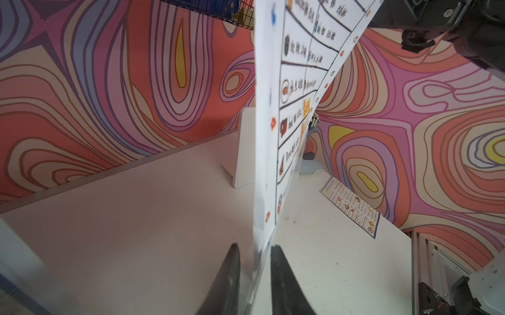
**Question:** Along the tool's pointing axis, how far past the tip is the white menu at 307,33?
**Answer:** About 34 millimetres.

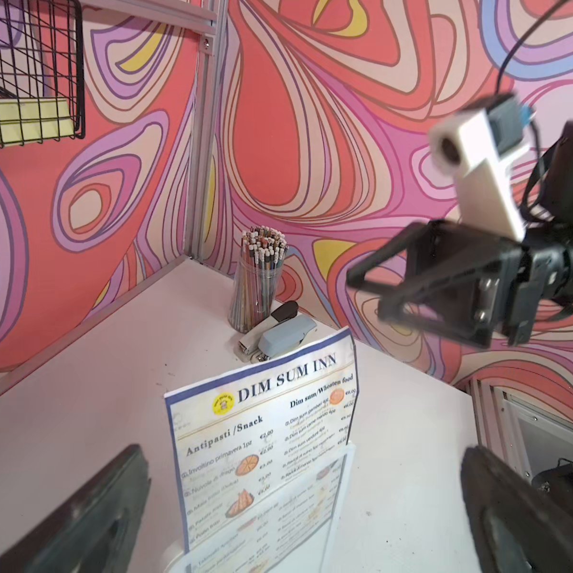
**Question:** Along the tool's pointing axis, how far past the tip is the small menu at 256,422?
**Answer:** About 88 millimetres.

